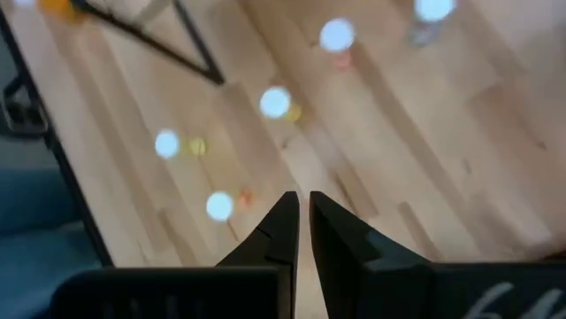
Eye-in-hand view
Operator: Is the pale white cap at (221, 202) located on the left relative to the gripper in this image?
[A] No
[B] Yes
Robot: B
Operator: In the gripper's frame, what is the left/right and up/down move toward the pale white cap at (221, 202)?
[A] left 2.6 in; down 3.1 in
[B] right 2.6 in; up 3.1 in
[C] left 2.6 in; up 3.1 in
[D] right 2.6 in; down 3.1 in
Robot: A
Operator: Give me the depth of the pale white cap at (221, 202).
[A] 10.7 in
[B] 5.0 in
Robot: A
